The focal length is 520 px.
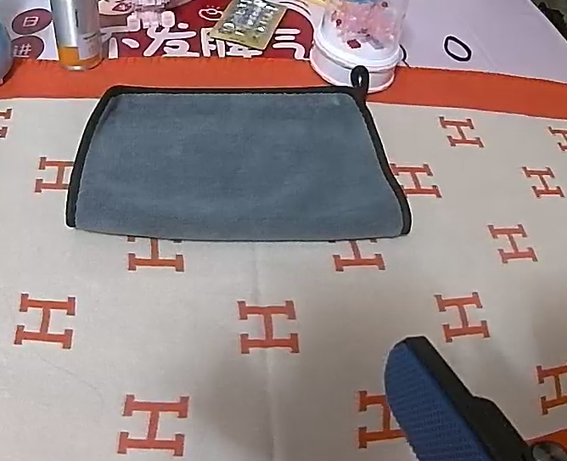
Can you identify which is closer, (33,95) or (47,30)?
(33,95)

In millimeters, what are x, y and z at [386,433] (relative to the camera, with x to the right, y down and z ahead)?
(83, 151, 370)

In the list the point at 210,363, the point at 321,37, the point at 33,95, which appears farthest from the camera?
the point at 321,37

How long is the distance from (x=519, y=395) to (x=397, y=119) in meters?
0.318

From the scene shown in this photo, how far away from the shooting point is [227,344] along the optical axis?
1.280ft

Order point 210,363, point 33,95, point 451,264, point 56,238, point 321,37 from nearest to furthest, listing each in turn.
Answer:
point 210,363, point 56,238, point 451,264, point 33,95, point 321,37

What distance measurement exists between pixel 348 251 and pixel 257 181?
0.103 metres

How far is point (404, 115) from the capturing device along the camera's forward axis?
1.878 ft

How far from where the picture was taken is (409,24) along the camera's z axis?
69.9 cm

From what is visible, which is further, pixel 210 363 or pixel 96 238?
pixel 96 238

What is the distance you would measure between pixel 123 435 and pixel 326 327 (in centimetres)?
17.5

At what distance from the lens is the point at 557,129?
0.617m

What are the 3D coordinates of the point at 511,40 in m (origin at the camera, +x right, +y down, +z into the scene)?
(0.373, -0.282, 0.731)

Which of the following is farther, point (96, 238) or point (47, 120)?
point (47, 120)

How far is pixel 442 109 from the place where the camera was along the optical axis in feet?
1.946

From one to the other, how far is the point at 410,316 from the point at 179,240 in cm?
20.6

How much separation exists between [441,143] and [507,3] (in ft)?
1.491

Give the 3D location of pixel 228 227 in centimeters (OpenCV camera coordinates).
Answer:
(-4.5, -0.2, 43.3)

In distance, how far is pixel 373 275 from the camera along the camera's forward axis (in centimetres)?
44.7

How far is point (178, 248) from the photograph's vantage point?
1.409 feet

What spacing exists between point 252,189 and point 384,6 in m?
0.245

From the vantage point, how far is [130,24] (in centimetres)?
58.8

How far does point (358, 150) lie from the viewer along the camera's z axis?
508 mm
